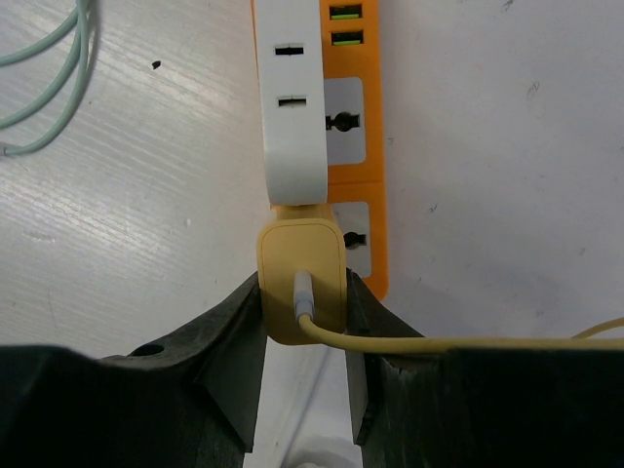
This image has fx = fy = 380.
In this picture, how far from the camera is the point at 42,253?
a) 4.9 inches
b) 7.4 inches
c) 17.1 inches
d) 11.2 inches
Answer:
b)
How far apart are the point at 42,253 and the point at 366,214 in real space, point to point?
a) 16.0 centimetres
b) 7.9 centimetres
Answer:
a)
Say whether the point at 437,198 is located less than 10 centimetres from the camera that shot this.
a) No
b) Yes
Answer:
a)
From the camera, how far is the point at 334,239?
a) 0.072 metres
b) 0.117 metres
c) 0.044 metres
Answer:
b)
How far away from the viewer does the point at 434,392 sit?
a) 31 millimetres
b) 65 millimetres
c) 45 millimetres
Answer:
a)
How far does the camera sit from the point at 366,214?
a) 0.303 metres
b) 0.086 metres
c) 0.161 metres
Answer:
c)
